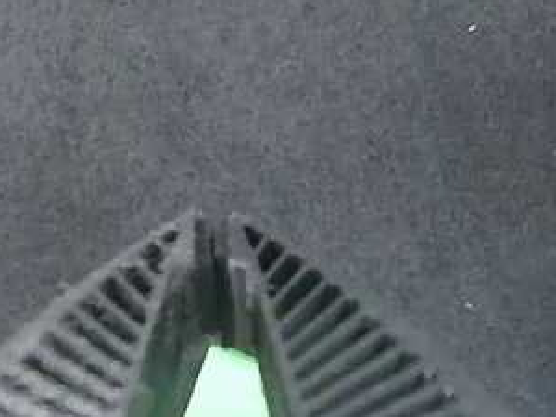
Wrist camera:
> What's the camera's distance to the surface at (267, 86)?
18.8 centimetres
> am i right that the surface at (549, 304) is further from camera than the surface at (178, 280)
Return a boolean.
true
> What is the distance between the surface at (63, 88) and the surface at (267, 86), measured point to point?
5.0 centimetres
> Say the depth of the surface at (63, 88).
19.9 centimetres
> how far the surface at (260, 156) from the surface at (393, 106)
3.1 centimetres
